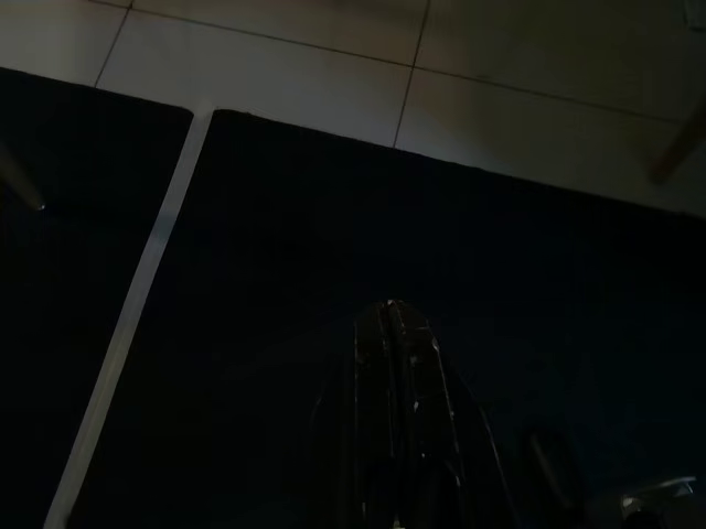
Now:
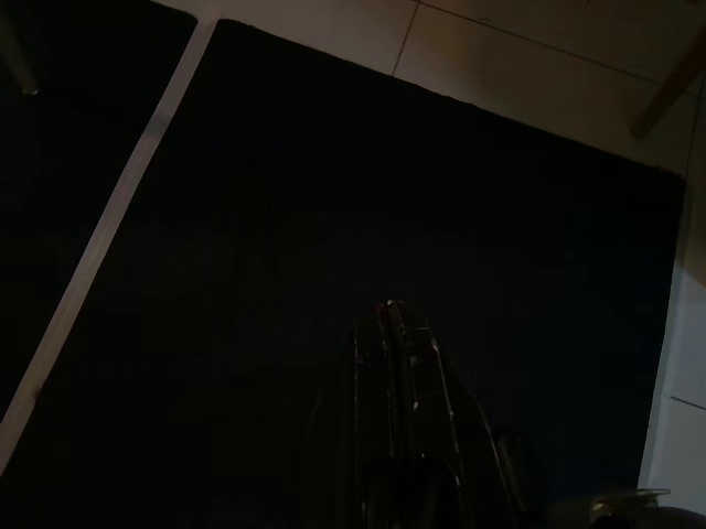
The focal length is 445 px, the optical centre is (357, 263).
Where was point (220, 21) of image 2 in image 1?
[215, 112]
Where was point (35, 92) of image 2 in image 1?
[42, 207]
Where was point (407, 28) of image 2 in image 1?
[404, 95]
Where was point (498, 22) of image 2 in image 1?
[497, 78]
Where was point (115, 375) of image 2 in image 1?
[139, 494]
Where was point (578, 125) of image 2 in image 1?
[592, 176]
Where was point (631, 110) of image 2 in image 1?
[647, 154]
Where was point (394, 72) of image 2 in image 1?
[395, 143]
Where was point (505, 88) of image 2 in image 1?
[512, 146]
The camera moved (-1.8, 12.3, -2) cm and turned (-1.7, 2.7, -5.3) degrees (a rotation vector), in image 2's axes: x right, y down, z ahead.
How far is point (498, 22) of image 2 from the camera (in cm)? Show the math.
Match in image 1: (497, 78)
Lens distortion: small
Corrected for the turn = (497, 78) rotated by (1.7, -2.7, 5.3) degrees = (493, 78)
Parallax in y = 78 − 22 = 56 px
Pixels from centre = 78 − 263 = -185 px
Depth = (focal length × move down − pixels from centre × move ahead) / parallax = (445 × 12.3 − (-185) × (-2)) / 56 = (5473.5 − 370) / 56 = 5103.5 / 56 = 91.1 cm
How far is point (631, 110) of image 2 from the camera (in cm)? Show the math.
Match in image 1: (647, 154)
Lens distortion: small
Corrected for the turn = (647, 154) rotated by (1.7, -2.7, 5.3) degrees = (629, 169)
Parallax in y = 169 − 110 = 59 px
Pixels from centre = 169 − 263 = -94 px
Depth = (focal length × move down − pixels from centre × move ahead) / parallax = (445 × 12.3 − (-94) × (-2)) / 59 = (5473.5 − 188) / 59 = 5285.5 / 59 = 89.6 cm
